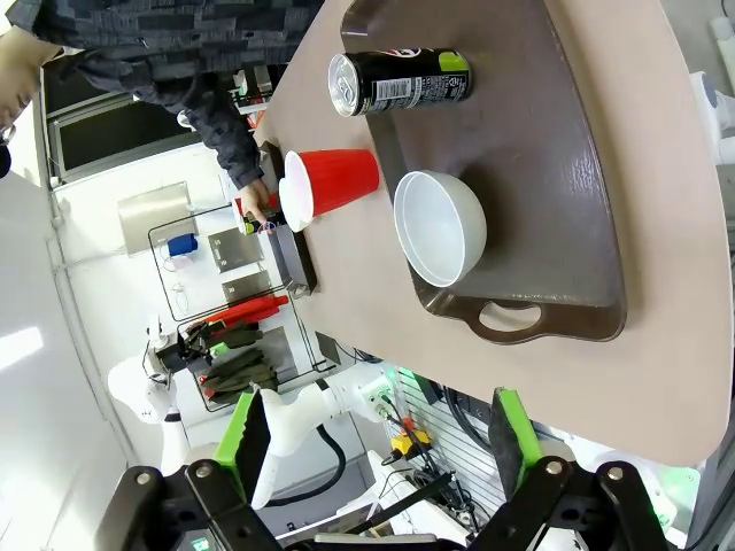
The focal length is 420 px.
### Distance of the surface at (218, 302) from the lens?
Looking through the camera, the surface at (218, 302) is about 4.17 meters away.

### How far is the surface at (227, 198) from where the picture was taken?
The distance between the camera and the surface at (227, 198) comes out to 4.17 meters.

### Would you say the surface at (33, 296) or the surface at (686, 400) is farther from the camera?
Out of the surface at (33, 296) and the surface at (686, 400), the one further from the camera is the surface at (33, 296).

### I want to know how far the surface at (425, 233) is from the surface at (218, 302).
The surface at (425, 233) and the surface at (218, 302) are 4.10 meters apart.

### which of the surface at (425, 233) and the surface at (171, 133) does the camera see from farther away
Out of the surface at (425, 233) and the surface at (171, 133), the one further from the camera is the surface at (171, 133).

### Please estimate how far the surface at (416, 217) lies from the surface at (227, 198).
Going straight from the surface at (416, 217) to the surface at (227, 198) covers 4.14 meters.

### What's the camera depth reading for the surface at (416, 217)?
The distance between the camera and the surface at (416, 217) comes out to 0.43 meters.

### Now find how far the surface at (686, 400) is from the surface at (33, 296).
As the crow flies, the surface at (33, 296) to the surface at (686, 400) is 3.97 meters.

